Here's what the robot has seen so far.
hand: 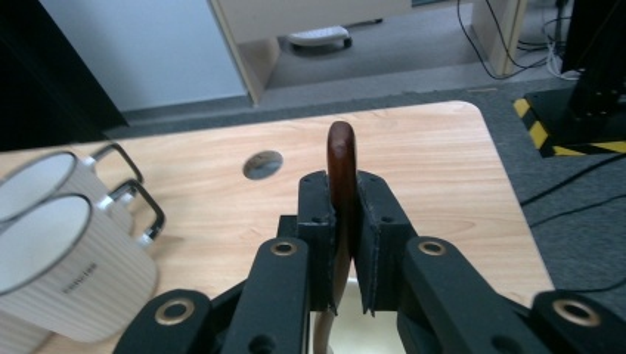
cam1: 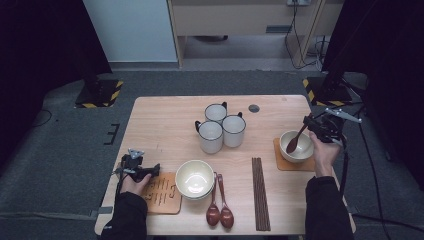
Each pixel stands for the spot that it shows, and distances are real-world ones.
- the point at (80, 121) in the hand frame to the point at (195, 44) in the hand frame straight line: 0.63 m.
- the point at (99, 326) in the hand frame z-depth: 0.25 m.
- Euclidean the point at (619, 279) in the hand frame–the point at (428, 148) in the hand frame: 0.76 m.
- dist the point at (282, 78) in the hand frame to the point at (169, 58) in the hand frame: 0.57 m.
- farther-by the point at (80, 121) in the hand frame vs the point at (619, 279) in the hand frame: 0.70 m.
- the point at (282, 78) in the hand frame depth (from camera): 1.74 m.
